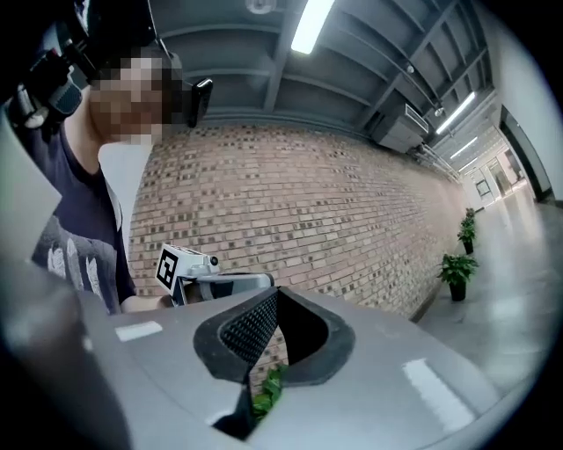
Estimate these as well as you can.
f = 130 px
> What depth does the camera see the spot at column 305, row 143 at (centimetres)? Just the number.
138.3
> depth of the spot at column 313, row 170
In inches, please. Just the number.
48.9
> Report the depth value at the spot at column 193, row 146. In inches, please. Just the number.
41.9
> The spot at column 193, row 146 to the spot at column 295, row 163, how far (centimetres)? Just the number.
101.8
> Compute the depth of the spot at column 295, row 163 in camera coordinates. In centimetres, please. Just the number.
122.7
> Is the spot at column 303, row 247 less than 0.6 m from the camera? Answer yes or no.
no
